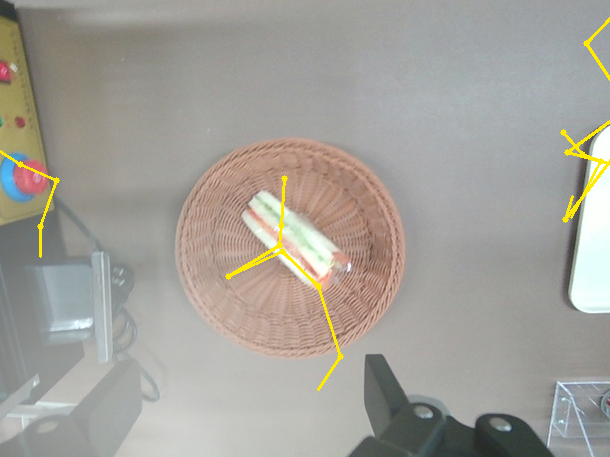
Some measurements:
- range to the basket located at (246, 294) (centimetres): 54.5
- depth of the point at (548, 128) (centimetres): 49.4
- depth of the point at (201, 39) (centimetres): 48.0
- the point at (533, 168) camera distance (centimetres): 50.7
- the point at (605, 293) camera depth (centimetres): 54.3
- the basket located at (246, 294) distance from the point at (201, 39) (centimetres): 34.0
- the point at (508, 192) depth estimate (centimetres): 51.6
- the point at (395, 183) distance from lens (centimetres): 51.7
